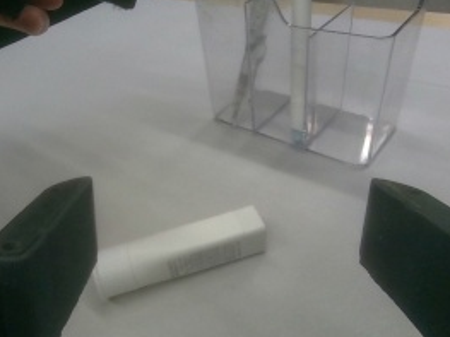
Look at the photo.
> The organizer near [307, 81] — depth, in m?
0.224 m
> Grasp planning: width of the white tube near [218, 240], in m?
0.024 m
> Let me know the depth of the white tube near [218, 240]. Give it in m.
0.187 m
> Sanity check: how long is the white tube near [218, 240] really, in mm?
87 mm
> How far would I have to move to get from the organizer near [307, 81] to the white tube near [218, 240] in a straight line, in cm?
11.2 cm
